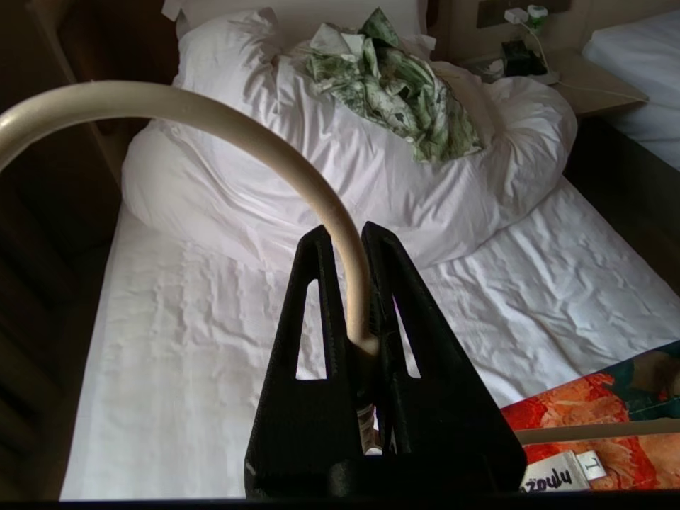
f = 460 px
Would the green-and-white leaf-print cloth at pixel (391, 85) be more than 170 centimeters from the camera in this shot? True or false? False.
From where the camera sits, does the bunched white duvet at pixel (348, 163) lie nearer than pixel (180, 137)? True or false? True.
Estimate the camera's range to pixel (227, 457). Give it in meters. 0.764 meters.
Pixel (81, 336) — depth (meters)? 1.752 meters.
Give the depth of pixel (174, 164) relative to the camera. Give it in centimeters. 108.9 centimeters.
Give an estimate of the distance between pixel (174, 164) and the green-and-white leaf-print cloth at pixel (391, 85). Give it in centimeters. 54.2 centimeters.
